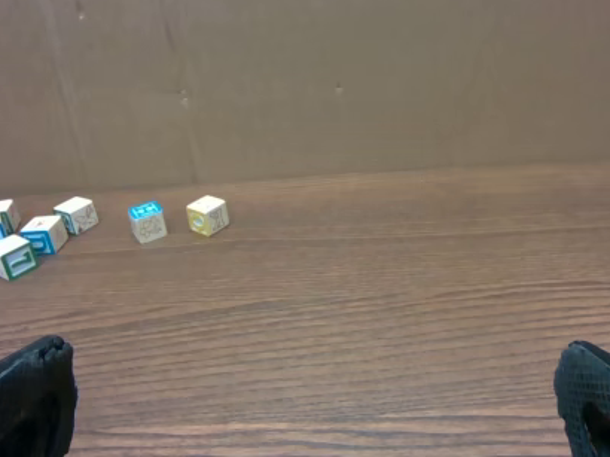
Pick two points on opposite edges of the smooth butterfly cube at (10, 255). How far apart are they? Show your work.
Real size ≈ 3.9 cm
Opposite edges: (3, 240), (21, 276)
Apparent size = sqrt((21 - 3)^2 + (276 - 240)^2) = 40 px
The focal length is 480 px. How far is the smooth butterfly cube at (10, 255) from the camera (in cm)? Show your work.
Depth = focal length * real size / apparent size = 480 * 3.9 / 40 = 46.8 cm
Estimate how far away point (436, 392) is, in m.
0.310
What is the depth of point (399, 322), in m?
0.373
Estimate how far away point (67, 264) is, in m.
0.484
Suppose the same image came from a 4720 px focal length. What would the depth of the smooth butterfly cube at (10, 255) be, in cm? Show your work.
Depth = focal length * real size / apparent size = 4720 * 3.9 / 40 = 460.2 cm
